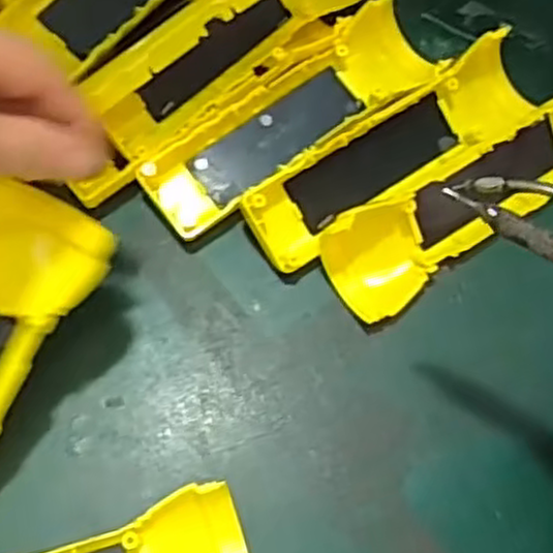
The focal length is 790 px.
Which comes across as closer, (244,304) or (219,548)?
(219,548)

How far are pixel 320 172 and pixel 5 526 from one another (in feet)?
0.687

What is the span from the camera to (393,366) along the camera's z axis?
0.366m

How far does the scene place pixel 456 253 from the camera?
0.374m

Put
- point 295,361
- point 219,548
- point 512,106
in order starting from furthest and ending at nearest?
point 512,106 > point 295,361 > point 219,548

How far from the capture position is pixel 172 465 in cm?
34.8

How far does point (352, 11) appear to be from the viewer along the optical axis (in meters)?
0.403

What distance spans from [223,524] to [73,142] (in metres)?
0.166

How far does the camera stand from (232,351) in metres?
0.364

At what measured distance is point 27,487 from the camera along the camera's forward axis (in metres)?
0.339

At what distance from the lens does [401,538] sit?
1.117ft

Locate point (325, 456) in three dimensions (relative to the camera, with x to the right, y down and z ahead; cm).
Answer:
(2.1, 7.9, 35.1)

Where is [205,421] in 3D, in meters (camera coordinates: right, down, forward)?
(-0.032, 0.064, 0.354)

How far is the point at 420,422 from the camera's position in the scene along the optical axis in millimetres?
360

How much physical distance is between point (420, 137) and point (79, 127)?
0.608ft

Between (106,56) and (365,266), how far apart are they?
15.3 cm

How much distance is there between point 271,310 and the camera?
0.371 metres

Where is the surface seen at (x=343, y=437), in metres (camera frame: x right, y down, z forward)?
(0.030, 0.072, 0.354)

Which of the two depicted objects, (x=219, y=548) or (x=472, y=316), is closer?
(x=219, y=548)

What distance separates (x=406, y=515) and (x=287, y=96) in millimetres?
209

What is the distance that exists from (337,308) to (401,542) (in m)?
0.106

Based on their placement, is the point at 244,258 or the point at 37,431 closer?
the point at 37,431

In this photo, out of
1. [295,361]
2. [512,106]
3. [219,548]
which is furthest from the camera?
[512,106]
